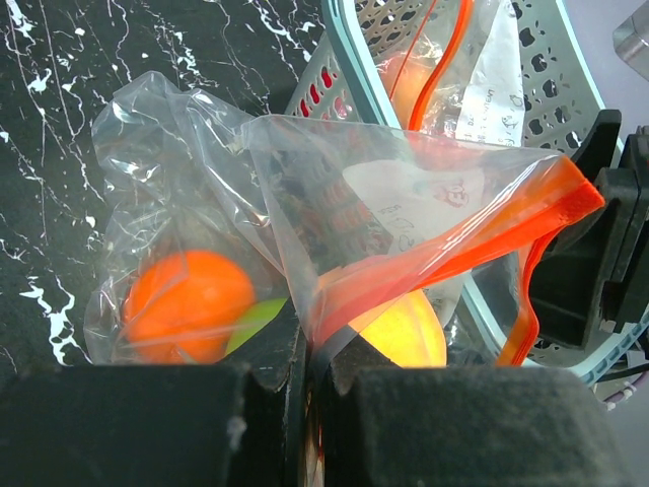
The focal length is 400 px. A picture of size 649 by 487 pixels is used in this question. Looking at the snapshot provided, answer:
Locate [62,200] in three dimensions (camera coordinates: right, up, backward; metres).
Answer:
(-0.187, 0.034, -0.288)

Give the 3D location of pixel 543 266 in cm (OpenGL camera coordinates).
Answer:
(12.3, -1.1, -21.5)

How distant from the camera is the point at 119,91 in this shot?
314mm

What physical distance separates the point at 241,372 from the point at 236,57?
37.9 centimetres

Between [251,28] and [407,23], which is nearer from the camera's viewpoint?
[407,23]

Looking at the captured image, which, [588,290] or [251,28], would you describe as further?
[251,28]

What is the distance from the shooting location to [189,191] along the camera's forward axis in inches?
12.15

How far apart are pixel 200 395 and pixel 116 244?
0.297 m

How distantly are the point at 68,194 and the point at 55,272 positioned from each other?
0.058 meters

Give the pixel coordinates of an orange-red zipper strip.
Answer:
[456,249]

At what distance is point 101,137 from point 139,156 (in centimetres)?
3.0

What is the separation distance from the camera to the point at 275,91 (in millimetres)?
371

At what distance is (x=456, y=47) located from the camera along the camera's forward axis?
0.296 metres

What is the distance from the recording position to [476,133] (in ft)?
1.055

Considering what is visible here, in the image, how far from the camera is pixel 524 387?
0.107 feet

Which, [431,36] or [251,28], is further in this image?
[251,28]

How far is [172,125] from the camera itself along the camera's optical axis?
0.330m

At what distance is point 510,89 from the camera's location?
0.325 m
